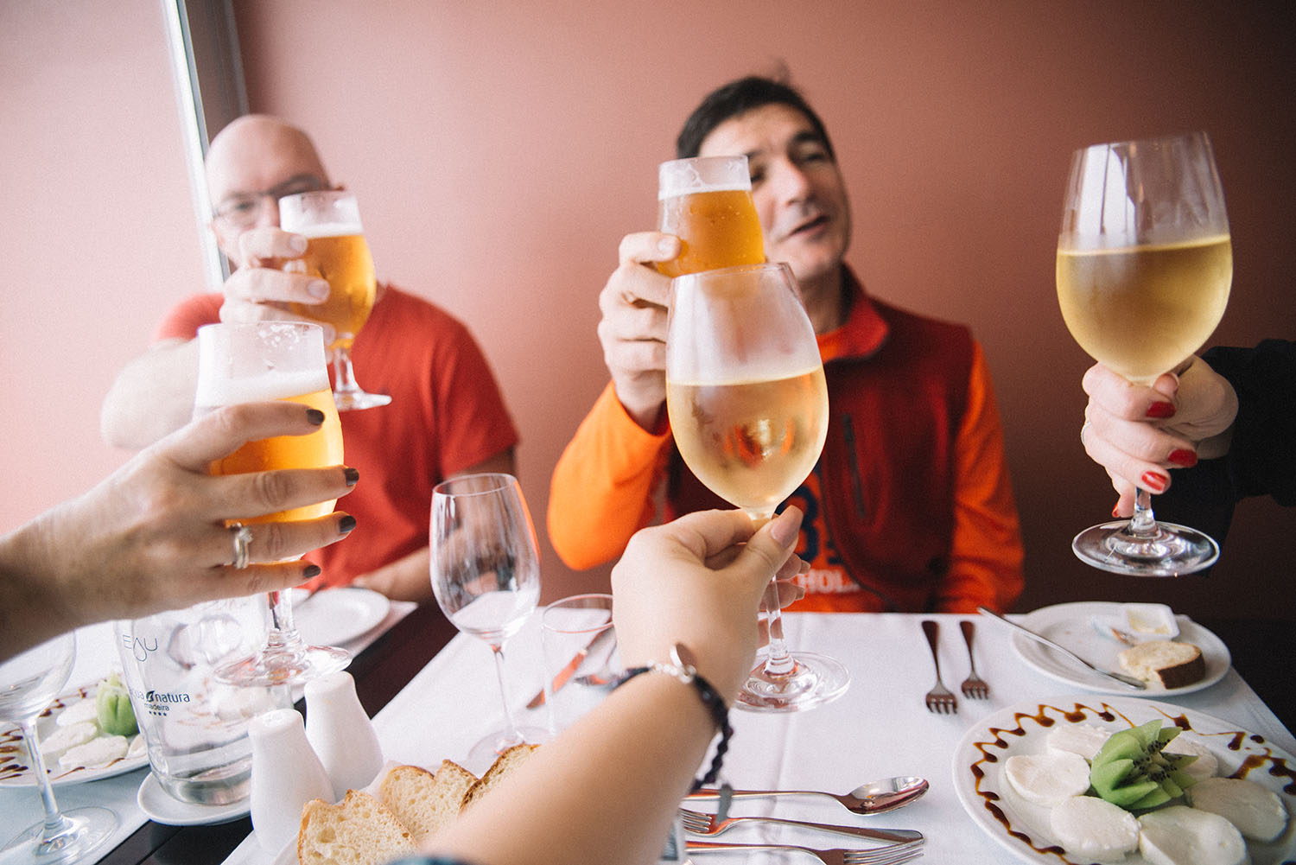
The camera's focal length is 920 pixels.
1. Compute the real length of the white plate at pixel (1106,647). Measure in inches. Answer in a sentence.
Measured along its longest side, the white plate at pixel (1106,647) is about 6.7 inches.
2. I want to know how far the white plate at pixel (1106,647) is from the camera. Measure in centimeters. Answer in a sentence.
The range from the camera to the white plate at pixel (1106,647) is 72.6 centimeters.
